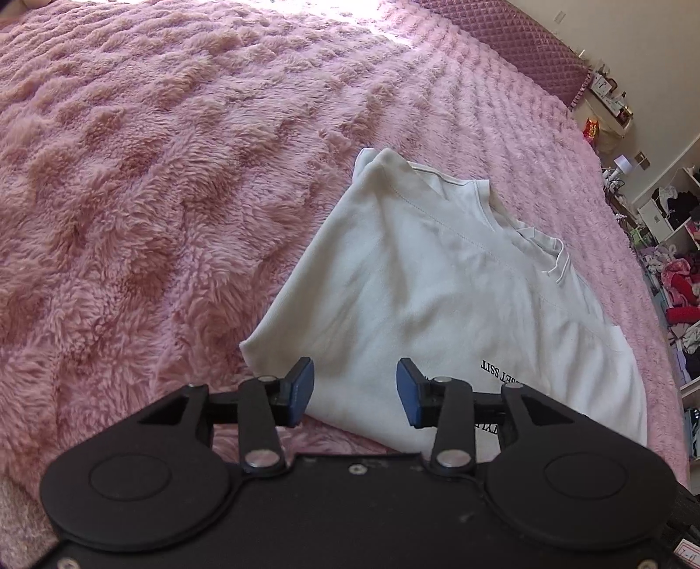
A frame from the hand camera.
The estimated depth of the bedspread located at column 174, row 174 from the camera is 21 cm.
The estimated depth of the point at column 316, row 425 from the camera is 18 cm.
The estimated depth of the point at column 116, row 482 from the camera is 4 cm.
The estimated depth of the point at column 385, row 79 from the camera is 51 cm.
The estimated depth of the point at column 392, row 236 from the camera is 28 cm.
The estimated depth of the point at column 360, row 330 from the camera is 22 cm.
